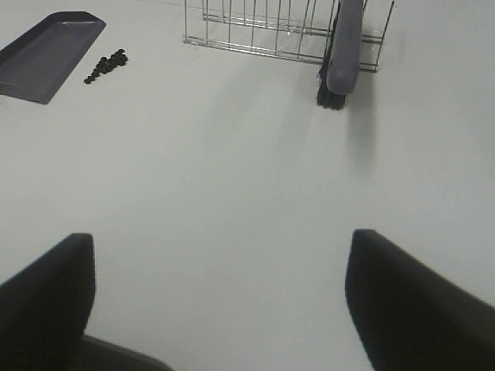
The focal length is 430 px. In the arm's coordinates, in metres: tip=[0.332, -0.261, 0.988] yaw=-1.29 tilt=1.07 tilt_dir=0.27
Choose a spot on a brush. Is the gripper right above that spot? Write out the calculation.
Brush: at (342, 42)
Spot straight below the gripper: below the picture
Error right in the picture ≈ 0.134 m
Error up in the picture ≈ 0.307 m
Picture right, in the arm's axes = (cos(yaw), sin(yaw)) = (cos(-1.29), sin(-1.29)) = (0.277, -0.961)
Picture up, in the arm's axes = (-sin(yaw), cos(yaw)) = (0.961, 0.277)
Move = error right × picture right + error up × picture up = 0.134 × (0.277, -0.961) + 0.307 × (0.961, 0.277) = (0.332, -0.044) m
Goal = tip + move = (0.332, -0.261) + (0.332, -0.044) = (0.664, -0.305) m
Distance to move = √(0.332² + (-0.044)²) = 0.335 m
Lined up (within 0.02 m)? 0.335 ≥ 0.02, so no
